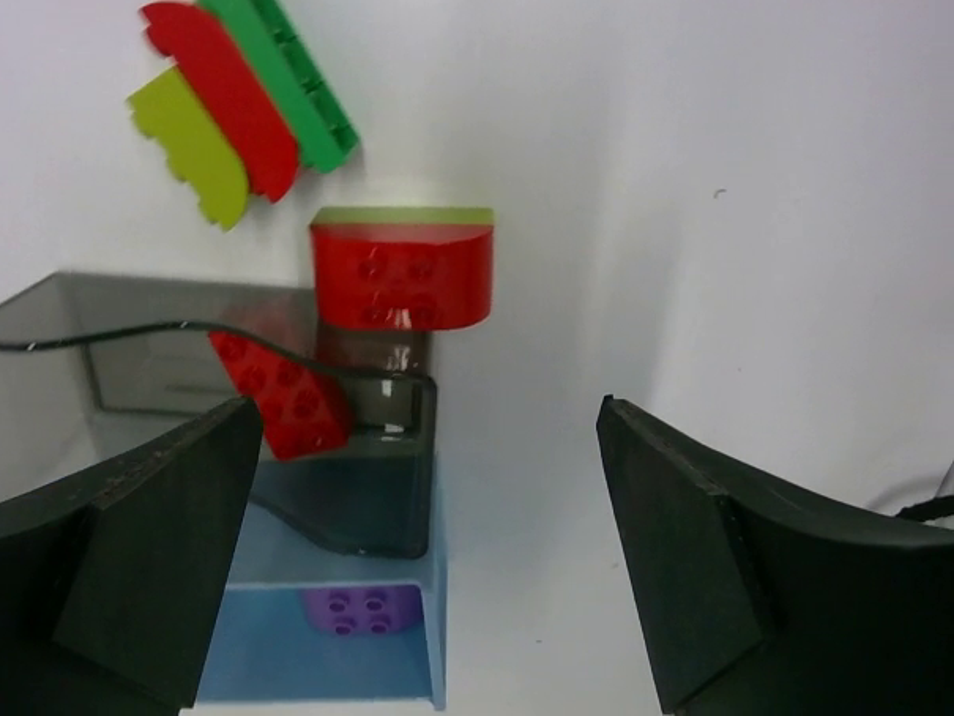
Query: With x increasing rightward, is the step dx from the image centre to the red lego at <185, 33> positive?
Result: no
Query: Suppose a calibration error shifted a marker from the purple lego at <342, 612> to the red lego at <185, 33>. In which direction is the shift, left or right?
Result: left
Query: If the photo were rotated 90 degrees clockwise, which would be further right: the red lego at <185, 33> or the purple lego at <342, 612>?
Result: the red lego
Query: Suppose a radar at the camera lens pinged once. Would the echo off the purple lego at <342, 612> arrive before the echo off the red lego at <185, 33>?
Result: no
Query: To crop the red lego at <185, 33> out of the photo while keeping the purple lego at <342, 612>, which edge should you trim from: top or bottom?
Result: top
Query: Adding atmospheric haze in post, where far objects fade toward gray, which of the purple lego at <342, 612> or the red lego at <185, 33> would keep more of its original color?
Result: the red lego
